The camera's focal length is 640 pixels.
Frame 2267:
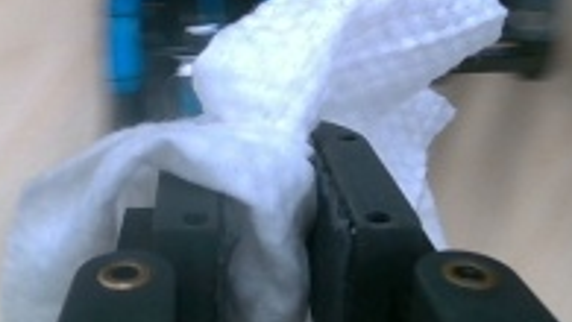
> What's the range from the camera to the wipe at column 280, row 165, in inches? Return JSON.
{"result_in": 3}
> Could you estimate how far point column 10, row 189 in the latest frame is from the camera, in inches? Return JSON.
{"result_in": 7}
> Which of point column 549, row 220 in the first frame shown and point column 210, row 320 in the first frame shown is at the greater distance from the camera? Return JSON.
{"result": "point column 549, row 220 in the first frame shown"}
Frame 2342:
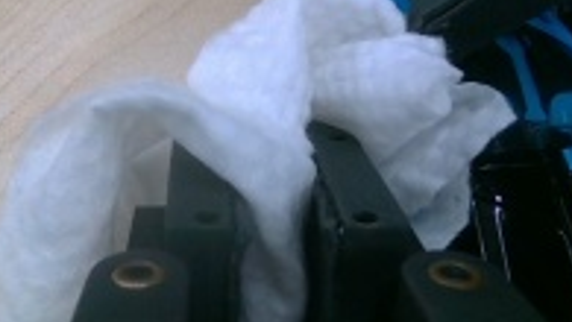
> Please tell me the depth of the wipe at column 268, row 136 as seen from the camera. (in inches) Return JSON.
{"result_in": 3}
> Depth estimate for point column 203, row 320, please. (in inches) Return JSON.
{"result_in": 3}
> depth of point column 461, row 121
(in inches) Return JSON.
{"result_in": 4}
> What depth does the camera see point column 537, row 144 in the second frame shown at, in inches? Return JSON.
{"result_in": 4}
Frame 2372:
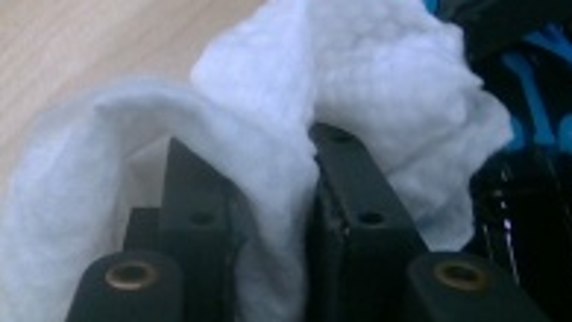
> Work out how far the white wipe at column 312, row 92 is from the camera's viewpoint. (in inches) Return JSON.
{"result_in": 3}
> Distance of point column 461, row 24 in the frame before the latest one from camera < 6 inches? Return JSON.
{"result": true}
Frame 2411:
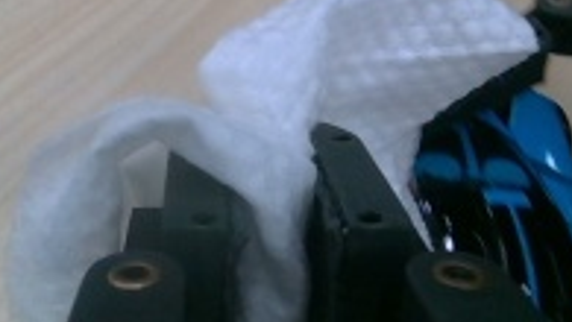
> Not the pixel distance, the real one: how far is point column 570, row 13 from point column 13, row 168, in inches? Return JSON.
{"result_in": 6}
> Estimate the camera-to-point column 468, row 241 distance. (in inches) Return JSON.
{"result_in": 6}
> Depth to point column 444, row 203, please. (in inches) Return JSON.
{"result_in": 6}
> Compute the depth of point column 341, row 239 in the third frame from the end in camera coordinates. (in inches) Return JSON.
{"result_in": 3}
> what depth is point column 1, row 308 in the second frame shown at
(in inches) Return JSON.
{"result_in": 4}
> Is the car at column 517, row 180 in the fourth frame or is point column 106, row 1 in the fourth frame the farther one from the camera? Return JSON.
{"result": "point column 106, row 1 in the fourth frame"}
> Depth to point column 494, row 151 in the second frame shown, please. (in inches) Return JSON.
{"result_in": 4}
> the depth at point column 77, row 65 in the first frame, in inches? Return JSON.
{"result_in": 8}
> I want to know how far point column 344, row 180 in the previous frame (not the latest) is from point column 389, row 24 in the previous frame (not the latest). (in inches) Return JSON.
{"result_in": 1}
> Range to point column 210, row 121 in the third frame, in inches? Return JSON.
{"result_in": 3}
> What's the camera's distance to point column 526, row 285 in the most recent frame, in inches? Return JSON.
{"result_in": 6}
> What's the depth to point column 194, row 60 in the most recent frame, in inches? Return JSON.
{"result_in": 8}
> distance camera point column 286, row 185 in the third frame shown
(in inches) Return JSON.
{"result_in": 3}
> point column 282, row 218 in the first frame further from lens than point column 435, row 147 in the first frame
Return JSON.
{"result": false}
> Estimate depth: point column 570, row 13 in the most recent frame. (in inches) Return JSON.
{"result_in": 6}
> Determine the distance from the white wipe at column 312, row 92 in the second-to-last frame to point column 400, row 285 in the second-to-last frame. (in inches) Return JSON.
{"result_in": 1}
